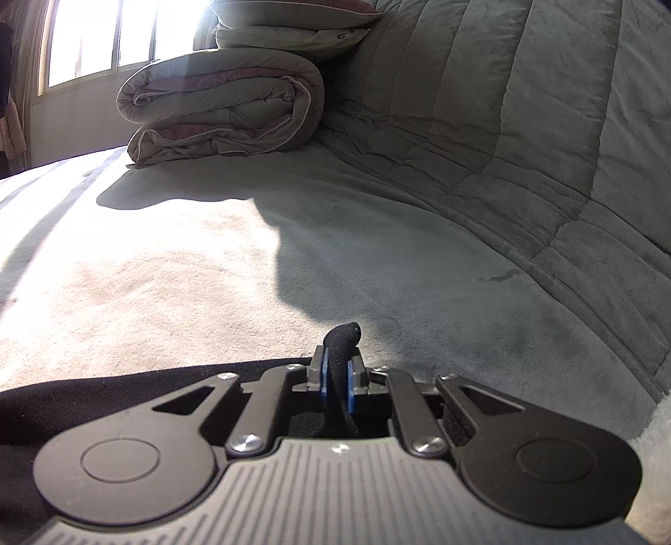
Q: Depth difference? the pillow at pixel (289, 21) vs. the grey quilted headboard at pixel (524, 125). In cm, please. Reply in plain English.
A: Roughly 29.0 cm farther from the camera.
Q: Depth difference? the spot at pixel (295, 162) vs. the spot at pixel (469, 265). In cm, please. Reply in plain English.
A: Roughly 31.6 cm farther from the camera.
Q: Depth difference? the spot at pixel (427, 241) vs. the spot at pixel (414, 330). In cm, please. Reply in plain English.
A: Roughly 8.8 cm farther from the camera.
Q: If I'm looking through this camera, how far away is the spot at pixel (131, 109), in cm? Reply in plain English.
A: 54.4 cm.
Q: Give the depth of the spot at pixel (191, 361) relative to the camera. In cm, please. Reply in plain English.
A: 15.7 cm.
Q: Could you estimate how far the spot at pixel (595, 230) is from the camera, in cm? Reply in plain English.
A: The camera is 19.8 cm from the spot at pixel (595, 230).
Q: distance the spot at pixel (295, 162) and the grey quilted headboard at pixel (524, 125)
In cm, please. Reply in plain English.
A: Looks like 40.2 cm.
